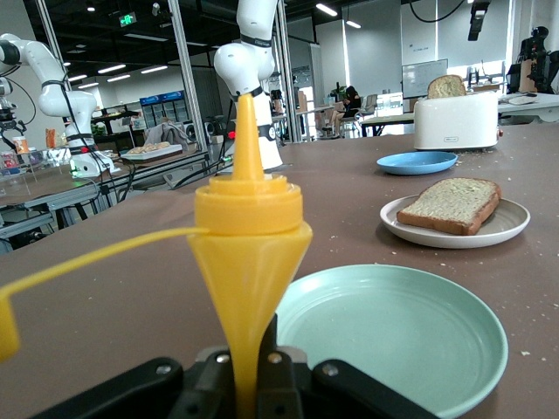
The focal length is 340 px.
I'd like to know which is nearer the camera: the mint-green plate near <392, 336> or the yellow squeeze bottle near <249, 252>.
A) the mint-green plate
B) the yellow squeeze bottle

B

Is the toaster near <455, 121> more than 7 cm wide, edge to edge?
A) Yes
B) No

A

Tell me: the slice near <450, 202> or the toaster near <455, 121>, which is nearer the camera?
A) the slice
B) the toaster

A

